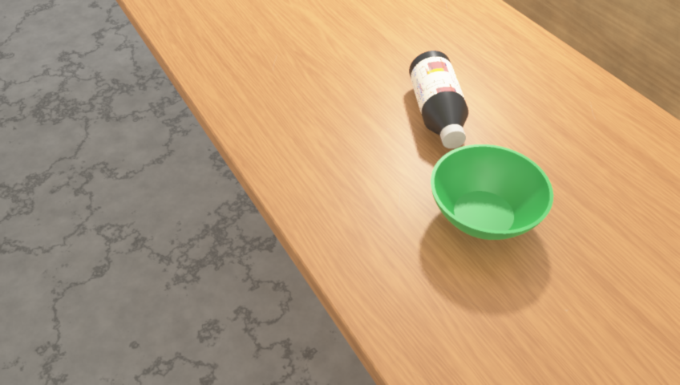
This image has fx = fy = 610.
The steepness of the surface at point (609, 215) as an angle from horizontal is 0°.
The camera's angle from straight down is 42°.
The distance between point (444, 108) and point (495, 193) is 12.7 cm.
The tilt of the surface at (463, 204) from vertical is 90°.
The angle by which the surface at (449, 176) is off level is 58°.
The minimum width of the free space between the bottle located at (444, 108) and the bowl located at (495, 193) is 3.6 cm.
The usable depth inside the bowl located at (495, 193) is 4.7 cm.
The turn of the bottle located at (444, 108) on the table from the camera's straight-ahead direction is 6°.
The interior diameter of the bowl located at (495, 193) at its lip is 12.9 cm.
